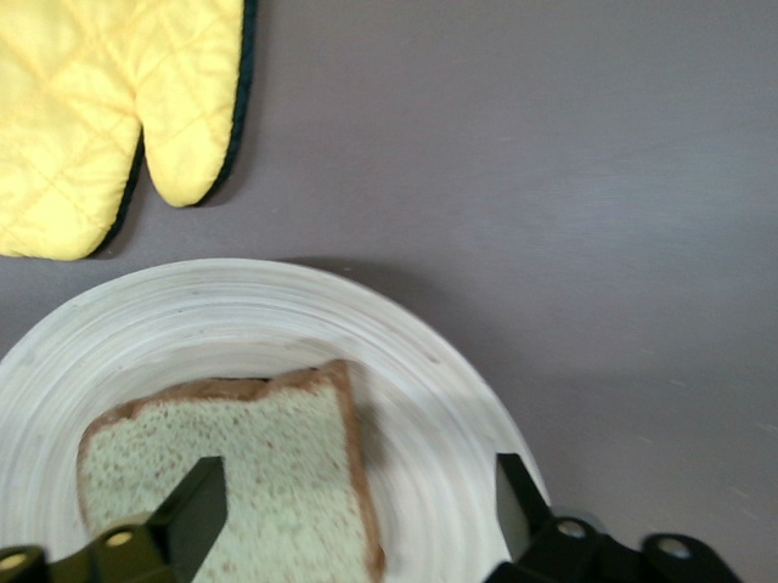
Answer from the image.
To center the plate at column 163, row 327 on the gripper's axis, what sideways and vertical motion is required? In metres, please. Move 0.096 metres left and 0.037 metres up.
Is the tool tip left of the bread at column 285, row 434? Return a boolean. false
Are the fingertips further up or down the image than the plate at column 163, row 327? The fingertips are further down in the image.
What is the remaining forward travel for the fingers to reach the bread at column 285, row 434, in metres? Roughly 0.046 metres.
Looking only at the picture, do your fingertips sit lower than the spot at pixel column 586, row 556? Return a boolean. False.
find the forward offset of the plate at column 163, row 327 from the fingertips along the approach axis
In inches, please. The plate at column 163, row 327: 2.4 inches.
